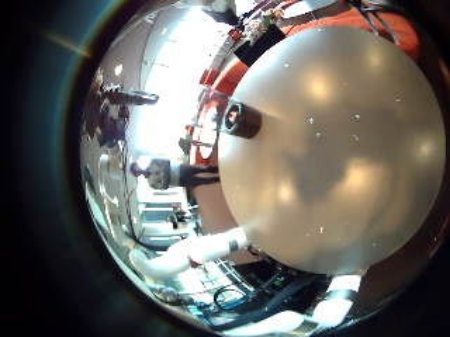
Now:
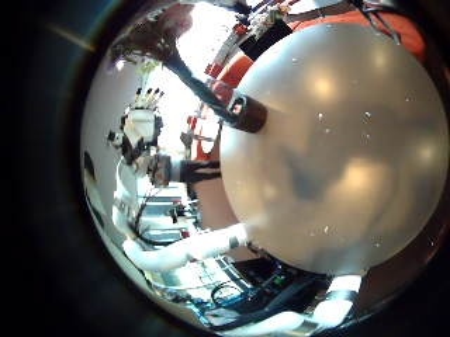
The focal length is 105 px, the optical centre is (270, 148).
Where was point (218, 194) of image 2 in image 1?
[218, 199]
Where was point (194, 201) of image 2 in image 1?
[194, 207]
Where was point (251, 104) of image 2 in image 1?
[246, 111]
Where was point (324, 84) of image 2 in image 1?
[316, 89]
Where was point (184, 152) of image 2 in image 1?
[183, 157]
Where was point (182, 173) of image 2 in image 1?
[181, 177]
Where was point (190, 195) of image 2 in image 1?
[190, 202]
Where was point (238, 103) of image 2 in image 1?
[233, 110]
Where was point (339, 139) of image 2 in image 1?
[333, 142]
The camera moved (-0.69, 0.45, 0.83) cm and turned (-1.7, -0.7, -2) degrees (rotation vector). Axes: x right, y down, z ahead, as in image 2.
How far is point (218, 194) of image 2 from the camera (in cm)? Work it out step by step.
Match in image 1: (218, 199)
Lens distortion: too large to triangulate
Estimated depth ≈ 222.9 cm
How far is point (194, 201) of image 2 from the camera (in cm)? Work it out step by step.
Match in image 1: (194, 207)
Lens distortion: too large to triangulate
Estimated depth ≈ 363.7 cm
